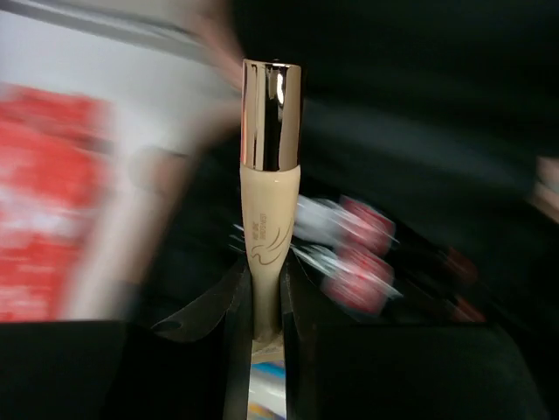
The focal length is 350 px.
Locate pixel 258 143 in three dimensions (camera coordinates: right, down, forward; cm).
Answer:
(-0.6, -1.9, 9.3)

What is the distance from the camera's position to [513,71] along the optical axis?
269 mm

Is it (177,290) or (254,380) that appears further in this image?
(177,290)

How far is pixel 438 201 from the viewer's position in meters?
0.359

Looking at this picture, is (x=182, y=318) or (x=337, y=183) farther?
(x=337, y=183)

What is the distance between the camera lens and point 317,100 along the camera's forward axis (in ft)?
1.015

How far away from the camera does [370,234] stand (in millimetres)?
339

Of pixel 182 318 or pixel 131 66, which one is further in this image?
pixel 131 66

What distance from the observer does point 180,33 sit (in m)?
0.450

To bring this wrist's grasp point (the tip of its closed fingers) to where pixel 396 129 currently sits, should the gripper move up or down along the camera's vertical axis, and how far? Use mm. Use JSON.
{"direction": "up", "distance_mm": 94}

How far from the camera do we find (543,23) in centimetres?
23.9

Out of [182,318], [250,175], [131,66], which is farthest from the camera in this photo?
[131,66]

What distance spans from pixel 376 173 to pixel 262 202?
0.267 m

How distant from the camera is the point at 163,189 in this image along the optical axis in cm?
39.8

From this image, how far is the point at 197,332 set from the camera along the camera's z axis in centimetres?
6.6

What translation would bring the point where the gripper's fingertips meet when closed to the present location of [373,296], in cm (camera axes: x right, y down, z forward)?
(9.3, 6.0, 17.8)

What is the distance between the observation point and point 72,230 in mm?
373

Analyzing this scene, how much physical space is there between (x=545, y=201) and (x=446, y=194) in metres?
0.084

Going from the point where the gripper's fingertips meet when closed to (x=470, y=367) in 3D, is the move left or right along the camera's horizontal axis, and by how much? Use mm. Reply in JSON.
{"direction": "right", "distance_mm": 22}

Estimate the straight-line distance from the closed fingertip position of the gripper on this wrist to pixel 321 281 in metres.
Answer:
0.183

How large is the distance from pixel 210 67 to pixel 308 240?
26.6 cm

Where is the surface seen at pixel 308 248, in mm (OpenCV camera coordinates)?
(26, 34, 321)

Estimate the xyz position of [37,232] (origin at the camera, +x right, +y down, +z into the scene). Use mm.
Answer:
(-240, 19, 337)

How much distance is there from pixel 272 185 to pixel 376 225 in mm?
266

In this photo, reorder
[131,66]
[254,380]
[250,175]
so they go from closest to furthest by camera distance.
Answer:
1. [250,175]
2. [254,380]
3. [131,66]

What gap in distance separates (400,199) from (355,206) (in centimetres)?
5.4

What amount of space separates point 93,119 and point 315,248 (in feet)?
1.026
